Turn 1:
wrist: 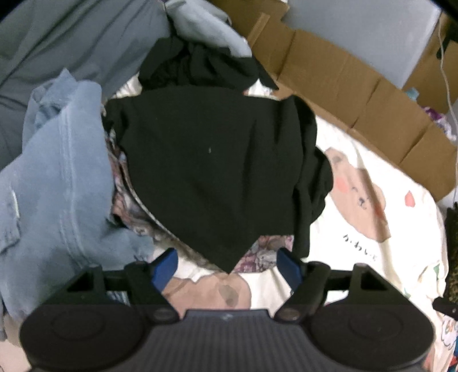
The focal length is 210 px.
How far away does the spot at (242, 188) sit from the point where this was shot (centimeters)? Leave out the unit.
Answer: 26.8
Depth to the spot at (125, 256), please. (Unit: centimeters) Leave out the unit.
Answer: 15.7
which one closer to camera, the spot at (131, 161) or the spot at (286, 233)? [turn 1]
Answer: spot at (131, 161)
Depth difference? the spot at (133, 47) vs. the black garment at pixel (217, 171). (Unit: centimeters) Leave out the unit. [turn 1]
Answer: 7.4
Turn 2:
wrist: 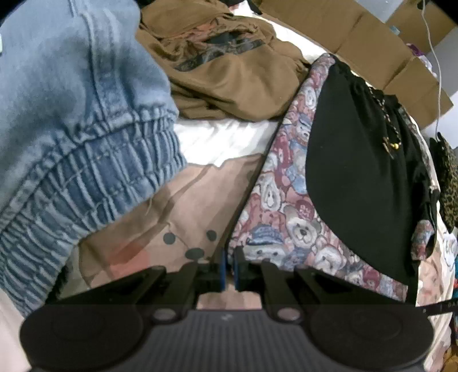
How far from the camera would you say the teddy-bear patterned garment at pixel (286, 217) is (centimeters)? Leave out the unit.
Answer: 21.7
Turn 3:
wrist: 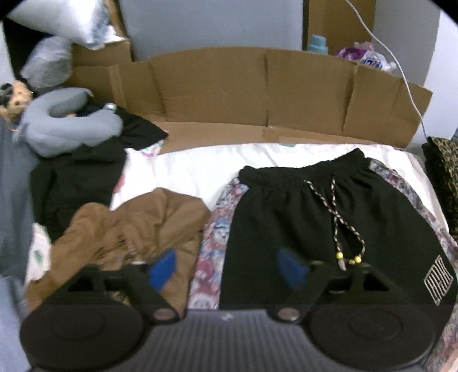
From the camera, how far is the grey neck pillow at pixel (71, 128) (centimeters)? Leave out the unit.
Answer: 33.8
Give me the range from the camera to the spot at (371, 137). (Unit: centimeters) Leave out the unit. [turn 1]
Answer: 55.1
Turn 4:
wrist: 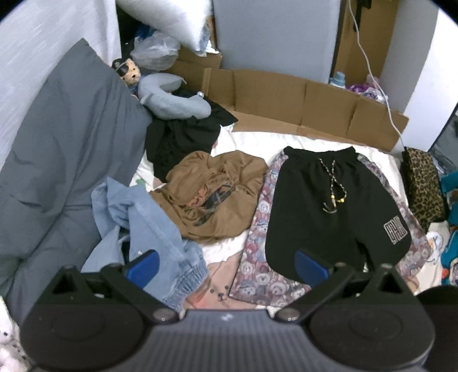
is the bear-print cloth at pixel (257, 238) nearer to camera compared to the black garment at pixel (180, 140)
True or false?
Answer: True
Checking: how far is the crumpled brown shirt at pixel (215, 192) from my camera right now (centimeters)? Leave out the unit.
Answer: 58.3
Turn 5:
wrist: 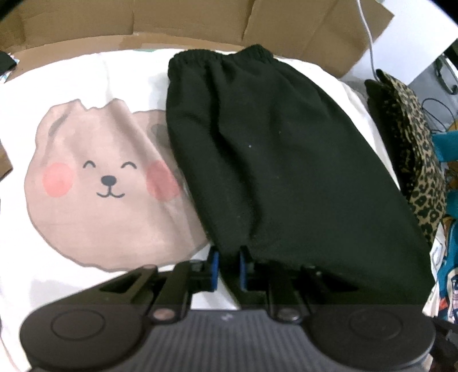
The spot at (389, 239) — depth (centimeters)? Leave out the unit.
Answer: 22.0
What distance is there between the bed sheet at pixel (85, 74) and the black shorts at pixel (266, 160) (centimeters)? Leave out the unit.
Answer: 25.5
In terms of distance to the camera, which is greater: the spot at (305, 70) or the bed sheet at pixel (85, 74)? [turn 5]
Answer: spot at (305, 70)
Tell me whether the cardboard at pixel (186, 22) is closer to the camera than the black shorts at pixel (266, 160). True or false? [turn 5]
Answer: False
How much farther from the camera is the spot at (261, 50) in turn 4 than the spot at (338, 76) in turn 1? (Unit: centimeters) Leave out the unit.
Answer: 15.4
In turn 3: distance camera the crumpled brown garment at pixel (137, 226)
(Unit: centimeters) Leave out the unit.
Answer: 33.3
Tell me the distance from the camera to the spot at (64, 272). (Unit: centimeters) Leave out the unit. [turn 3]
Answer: 26.5
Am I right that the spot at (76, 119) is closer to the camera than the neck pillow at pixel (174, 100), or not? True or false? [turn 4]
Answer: True
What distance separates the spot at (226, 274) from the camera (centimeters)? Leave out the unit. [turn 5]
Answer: 15.5
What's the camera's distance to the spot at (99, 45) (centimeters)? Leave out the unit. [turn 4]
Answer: 46.9
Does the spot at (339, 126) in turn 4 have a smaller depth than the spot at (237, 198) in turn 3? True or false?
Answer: False
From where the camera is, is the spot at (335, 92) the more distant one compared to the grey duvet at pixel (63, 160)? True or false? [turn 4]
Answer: True
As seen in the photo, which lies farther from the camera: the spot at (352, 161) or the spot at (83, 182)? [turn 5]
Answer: spot at (352, 161)
